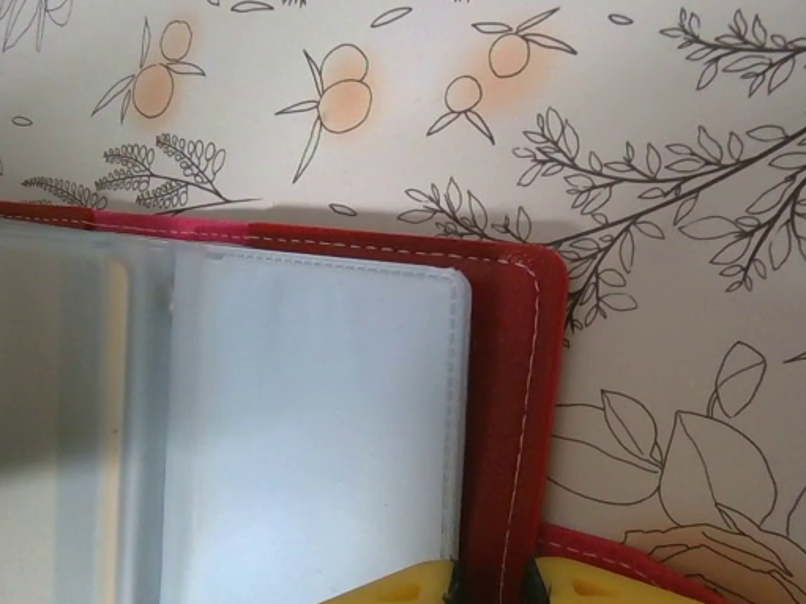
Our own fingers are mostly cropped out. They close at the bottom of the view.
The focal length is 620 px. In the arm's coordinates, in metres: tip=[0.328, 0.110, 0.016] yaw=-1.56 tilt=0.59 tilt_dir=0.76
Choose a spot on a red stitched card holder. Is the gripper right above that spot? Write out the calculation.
Red stitched card holder: pixel (518, 281)
Where the gripper would land: (501, 582)
Gap right in the picture ≈ 0.004 m
Gap up in the picture ≈ 0.046 m
Picture right, in the arm's axes = (cos(yaw), sin(yaw)) = (cos(-1.56), sin(-1.56)) = (0.011, -1.000)
Picture up, in the arm's axes = (-sin(yaw), cos(yaw)) = (1.000, 0.011)
Move = gap right × picture right + gap up × picture up = 0.004 × (0.011, -1.000) + 0.046 × (1.000, 0.011) = (0.046, -0.003) m
Target = tip + move = (0.328, 0.110) + (0.046, -0.003) = (0.374, 0.107) m
Distance to move = √(0.046² + (-0.003)²) = 0.046 m
Lined up (within 0.02 m)? 0.046 ≥ 0.02, so no
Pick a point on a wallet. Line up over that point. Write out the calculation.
Wallet: pixel (229, 273)
Where the gripper would land: (501, 582)
Gap right in the picture ≈ -0.047 m
Gap up in the picture ≈ 0.051 m
Picture right, in the arm's axes = (cos(yaw), sin(yaw)) = (cos(-1.56), sin(-1.56)) = (0.011, -1.000)
Picture up, in the arm's axes = (-sin(yaw), cos(yaw)) = (1.000, 0.011)
Move = gap right × picture right + gap up × picture up = -0.047 × (0.011, -1.000) + 0.051 × (1.000, 0.011) = (0.050, 0.048) m
Target = tip + move = (0.328, 0.110) + (0.050, 0.048) = (0.378, 0.158) m
Distance to move = √(0.050² + 0.048²) = 0.069 m
Lined up before moving (within 0.02 m)? 0.069 ≥ 0.02, so no
